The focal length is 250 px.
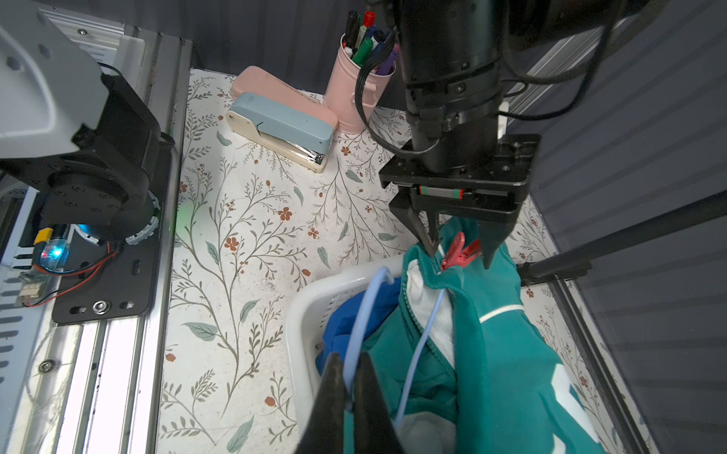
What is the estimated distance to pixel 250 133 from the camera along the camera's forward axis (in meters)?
0.367

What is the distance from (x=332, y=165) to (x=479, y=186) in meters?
0.290

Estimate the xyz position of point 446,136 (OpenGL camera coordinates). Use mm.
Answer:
(58, 50, -155)

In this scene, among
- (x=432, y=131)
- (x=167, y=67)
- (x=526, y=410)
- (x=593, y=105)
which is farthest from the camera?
(x=593, y=105)

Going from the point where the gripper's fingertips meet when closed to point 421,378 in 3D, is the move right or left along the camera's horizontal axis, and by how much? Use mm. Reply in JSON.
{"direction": "right", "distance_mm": 56}

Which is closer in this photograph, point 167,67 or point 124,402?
point 124,402

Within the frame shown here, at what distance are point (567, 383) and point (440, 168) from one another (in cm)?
19.9

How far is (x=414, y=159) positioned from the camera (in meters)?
0.191

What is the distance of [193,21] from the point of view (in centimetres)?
39.5

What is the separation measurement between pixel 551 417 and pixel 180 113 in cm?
50.2

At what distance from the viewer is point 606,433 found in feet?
1.313

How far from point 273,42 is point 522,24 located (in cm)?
42.8

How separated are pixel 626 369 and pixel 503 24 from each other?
68.0 cm

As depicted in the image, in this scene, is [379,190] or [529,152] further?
[379,190]

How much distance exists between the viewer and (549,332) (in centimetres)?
44.6

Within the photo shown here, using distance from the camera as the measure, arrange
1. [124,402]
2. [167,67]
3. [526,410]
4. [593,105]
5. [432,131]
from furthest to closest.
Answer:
1. [593,105]
2. [167,67]
3. [124,402]
4. [526,410]
5. [432,131]

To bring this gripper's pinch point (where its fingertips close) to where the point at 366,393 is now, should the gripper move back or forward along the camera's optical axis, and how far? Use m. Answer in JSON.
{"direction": "back", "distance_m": 0.023}

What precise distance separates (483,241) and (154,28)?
0.535 metres

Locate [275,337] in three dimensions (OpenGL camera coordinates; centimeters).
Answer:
(-8.5, -11.9, -28.3)

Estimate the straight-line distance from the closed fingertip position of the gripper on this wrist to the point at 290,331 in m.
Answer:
0.113

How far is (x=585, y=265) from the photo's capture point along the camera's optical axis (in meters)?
0.497

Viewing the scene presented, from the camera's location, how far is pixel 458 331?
21.9cm

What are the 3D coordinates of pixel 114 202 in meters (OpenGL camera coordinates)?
(-0.173, 0.014, -0.185)

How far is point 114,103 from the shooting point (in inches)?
6.90

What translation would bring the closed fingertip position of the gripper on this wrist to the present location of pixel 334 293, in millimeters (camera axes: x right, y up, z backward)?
(-16, -8, -132)

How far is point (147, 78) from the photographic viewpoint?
1.163ft
